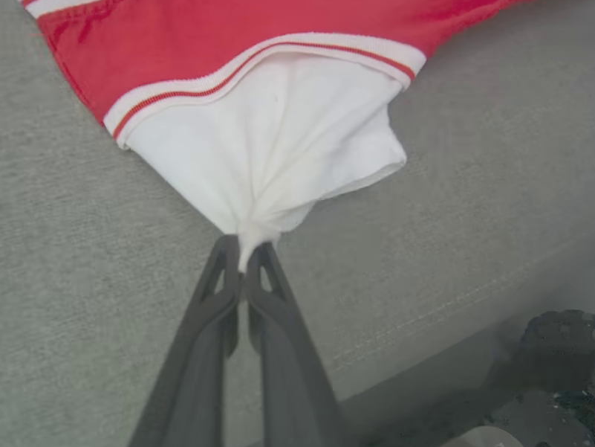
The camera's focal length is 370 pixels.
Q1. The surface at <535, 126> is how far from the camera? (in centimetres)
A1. approximately 24.1 centimeters

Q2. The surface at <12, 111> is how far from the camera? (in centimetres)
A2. approximately 16.3 centimeters

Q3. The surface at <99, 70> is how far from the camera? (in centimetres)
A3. approximately 17.2 centimeters

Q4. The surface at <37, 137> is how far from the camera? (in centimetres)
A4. approximately 16.2 centimeters

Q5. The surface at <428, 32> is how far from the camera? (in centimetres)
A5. approximately 20.4 centimeters

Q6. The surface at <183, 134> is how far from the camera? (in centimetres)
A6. approximately 15.6 centimeters

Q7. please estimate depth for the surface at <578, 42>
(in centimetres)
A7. approximately 26.8 centimeters

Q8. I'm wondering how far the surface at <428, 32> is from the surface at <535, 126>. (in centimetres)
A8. approximately 9.6 centimeters

